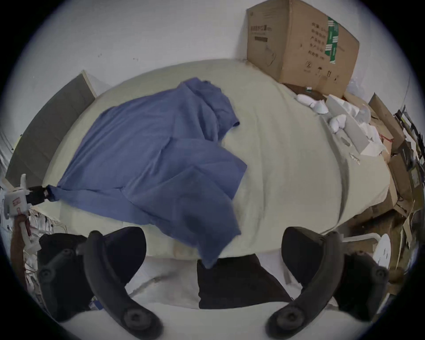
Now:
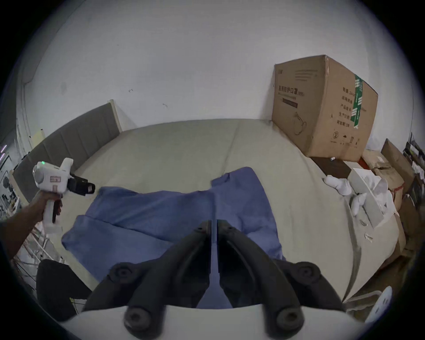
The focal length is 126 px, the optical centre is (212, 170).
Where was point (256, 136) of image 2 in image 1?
[226, 69]
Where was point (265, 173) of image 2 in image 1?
[230, 90]
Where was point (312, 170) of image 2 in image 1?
[283, 91]
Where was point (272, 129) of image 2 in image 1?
[245, 64]
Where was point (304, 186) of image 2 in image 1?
[272, 99]
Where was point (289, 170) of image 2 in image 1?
[257, 88]
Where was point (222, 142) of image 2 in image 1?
[191, 75]
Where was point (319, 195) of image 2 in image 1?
[289, 107]
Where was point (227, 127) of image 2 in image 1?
[198, 65]
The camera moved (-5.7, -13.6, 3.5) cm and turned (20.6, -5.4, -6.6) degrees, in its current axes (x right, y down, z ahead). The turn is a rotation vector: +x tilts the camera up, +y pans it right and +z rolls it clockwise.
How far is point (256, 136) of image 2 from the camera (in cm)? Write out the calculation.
In image 1: (226, 69)
Lens distortion: too large to triangulate
Depth ≈ 68.2 cm
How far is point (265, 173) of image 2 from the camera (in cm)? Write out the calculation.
In image 1: (230, 90)
Lens distortion: too large to triangulate
Depth ≈ 42.4 cm
